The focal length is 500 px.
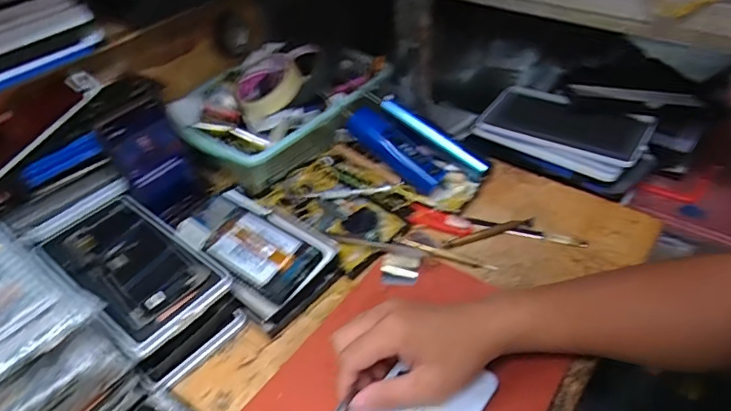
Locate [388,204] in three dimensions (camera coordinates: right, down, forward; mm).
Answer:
(26, -1, 567)

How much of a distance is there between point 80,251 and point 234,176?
189mm

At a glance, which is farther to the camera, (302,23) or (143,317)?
(302,23)

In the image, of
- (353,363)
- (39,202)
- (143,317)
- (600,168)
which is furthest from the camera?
(600,168)

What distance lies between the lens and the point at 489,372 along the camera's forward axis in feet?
1.325

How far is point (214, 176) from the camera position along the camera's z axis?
61.1 cm

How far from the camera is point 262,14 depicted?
694 millimetres

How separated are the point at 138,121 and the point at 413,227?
0.993 feet

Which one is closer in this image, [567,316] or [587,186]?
[567,316]

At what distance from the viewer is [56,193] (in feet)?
1.579

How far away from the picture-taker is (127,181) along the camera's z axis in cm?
51.1

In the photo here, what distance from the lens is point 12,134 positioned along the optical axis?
0.491 meters

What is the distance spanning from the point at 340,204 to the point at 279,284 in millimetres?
136

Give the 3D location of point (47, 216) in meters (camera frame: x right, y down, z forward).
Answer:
(-0.306, 0.011, 0.481)

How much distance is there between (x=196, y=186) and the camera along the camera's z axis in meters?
0.591

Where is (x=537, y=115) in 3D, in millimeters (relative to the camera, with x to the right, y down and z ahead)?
(215, -113, 623)

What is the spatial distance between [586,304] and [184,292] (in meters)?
0.332

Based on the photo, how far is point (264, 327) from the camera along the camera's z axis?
0.466 meters

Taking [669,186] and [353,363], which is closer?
[353,363]

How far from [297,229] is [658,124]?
41.2cm

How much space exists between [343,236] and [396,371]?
0.160 metres

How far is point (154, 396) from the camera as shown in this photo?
1.357 ft

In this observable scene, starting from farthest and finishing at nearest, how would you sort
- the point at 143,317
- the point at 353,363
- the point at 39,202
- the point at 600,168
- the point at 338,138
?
the point at 338,138 → the point at 600,168 → the point at 39,202 → the point at 143,317 → the point at 353,363
